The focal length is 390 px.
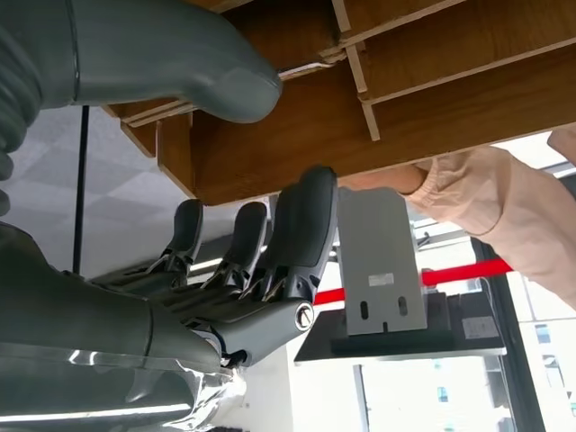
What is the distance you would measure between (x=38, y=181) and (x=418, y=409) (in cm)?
352.3

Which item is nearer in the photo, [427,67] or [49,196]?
[427,67]

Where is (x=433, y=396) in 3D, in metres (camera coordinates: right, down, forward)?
(1.294, 1.611, 3.474)

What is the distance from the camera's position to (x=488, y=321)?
95.7cm

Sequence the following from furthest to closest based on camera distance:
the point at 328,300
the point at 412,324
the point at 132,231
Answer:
the point at 132,231
the point at 328,300
the point at 412,324

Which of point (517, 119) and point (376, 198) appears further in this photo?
point (376, 198)

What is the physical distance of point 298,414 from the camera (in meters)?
2.908

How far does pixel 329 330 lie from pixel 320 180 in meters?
1.010

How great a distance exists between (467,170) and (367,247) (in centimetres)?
56.2

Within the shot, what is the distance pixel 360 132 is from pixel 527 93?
0.219 ft

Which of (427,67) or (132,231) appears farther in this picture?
(132,231)

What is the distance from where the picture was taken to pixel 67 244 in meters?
3.238

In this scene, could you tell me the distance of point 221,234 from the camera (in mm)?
3530

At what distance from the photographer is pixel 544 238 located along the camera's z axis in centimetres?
56.3

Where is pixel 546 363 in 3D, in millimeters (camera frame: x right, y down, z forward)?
(1941, 1107, 2957)

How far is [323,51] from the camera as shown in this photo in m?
0.138

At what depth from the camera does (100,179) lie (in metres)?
2.192

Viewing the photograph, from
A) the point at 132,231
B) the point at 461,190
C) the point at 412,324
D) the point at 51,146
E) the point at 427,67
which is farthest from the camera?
the point at 132,231

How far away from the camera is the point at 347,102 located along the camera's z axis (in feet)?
0.601

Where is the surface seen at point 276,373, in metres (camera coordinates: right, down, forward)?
(-0.090, 1.225, 3.001)

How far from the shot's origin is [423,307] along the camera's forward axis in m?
0.958

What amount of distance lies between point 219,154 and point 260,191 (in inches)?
1.30

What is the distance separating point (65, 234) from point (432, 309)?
289.7cm
